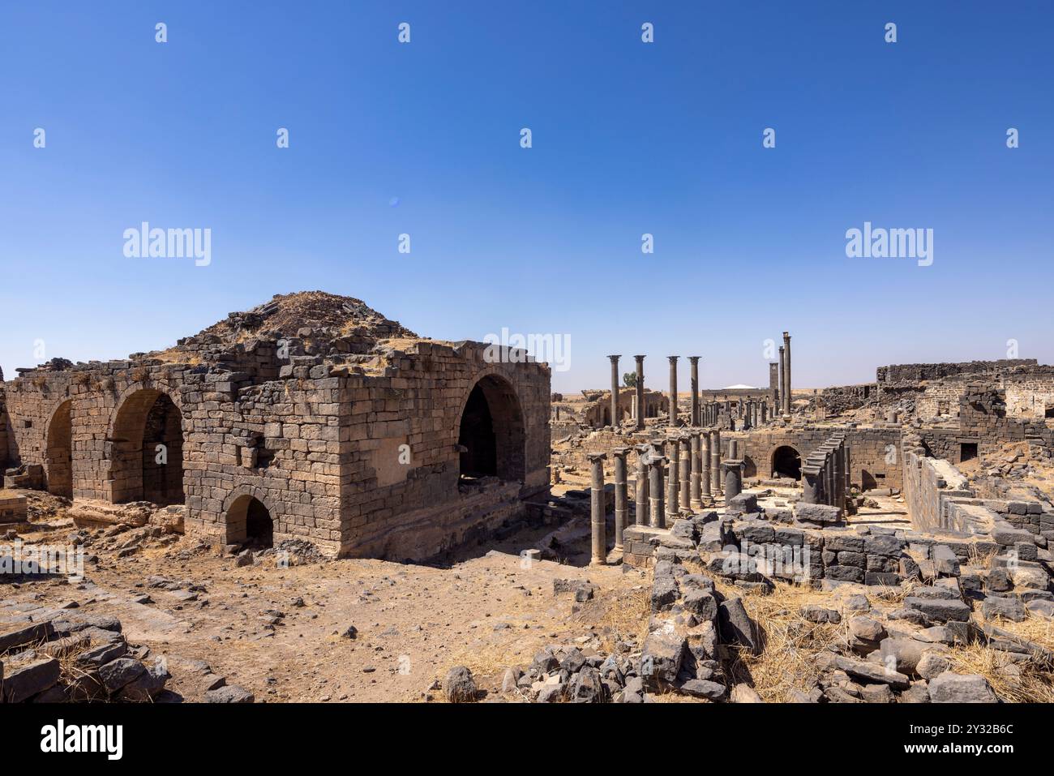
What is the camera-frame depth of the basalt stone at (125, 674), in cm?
434.4
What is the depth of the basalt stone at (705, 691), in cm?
414.8
